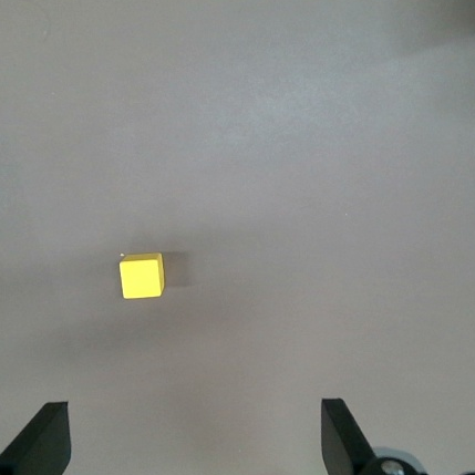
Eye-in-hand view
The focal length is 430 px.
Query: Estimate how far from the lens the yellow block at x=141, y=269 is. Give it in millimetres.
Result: 544
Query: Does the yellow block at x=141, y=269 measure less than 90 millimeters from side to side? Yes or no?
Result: yes
